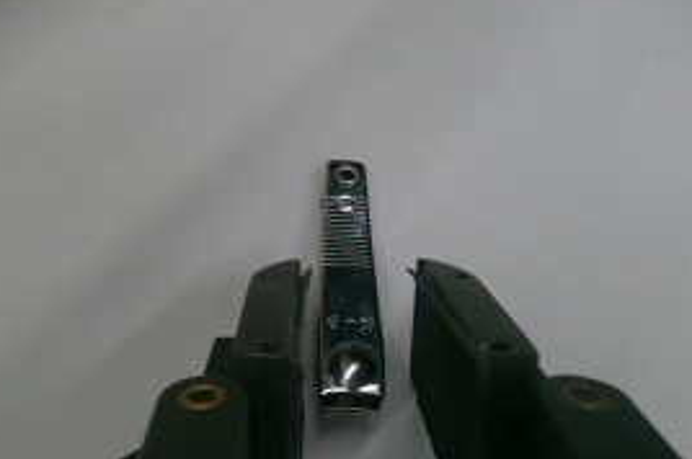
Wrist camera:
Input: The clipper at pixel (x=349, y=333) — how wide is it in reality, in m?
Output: 0.010 m
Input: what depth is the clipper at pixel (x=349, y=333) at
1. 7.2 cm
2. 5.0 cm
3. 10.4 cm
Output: 3
